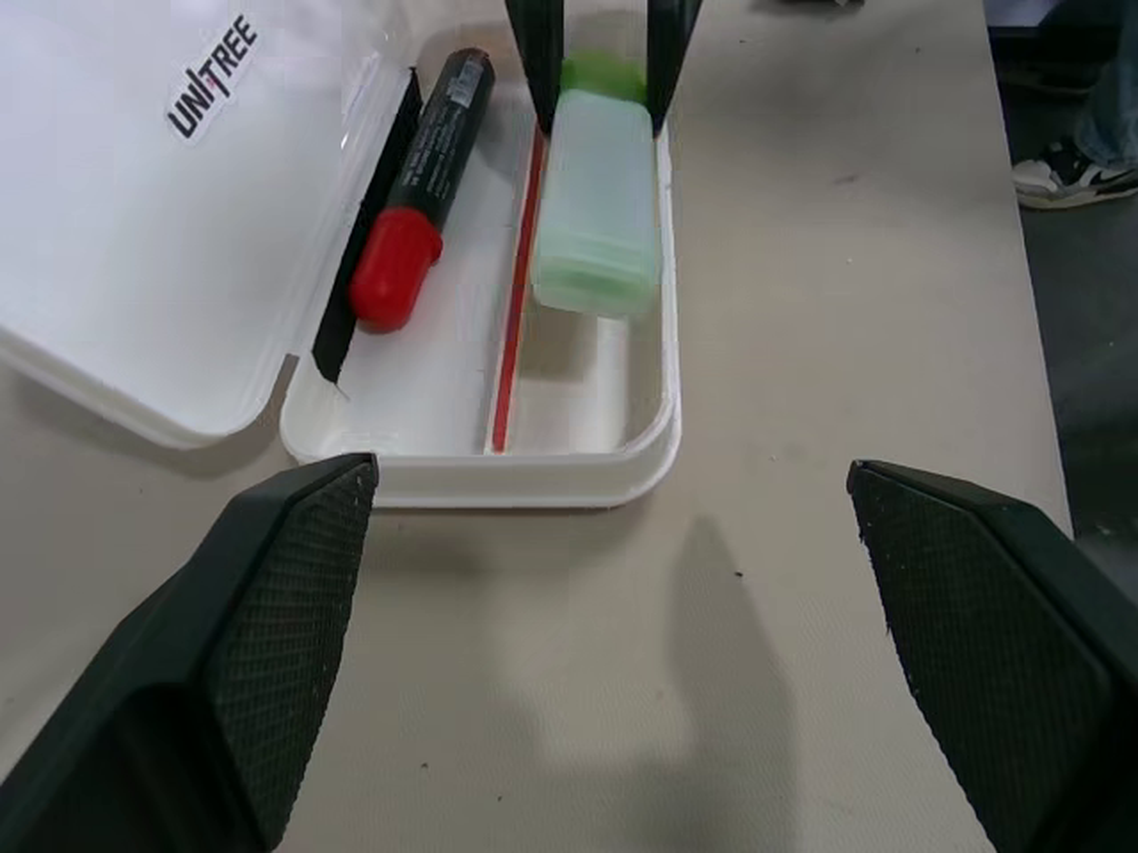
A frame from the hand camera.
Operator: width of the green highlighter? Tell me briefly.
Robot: Roughly 2.6 cm.
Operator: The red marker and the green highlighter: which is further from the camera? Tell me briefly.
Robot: That would be the red marker.
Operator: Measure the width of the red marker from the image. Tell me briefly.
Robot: 1.7 cm, roughly.
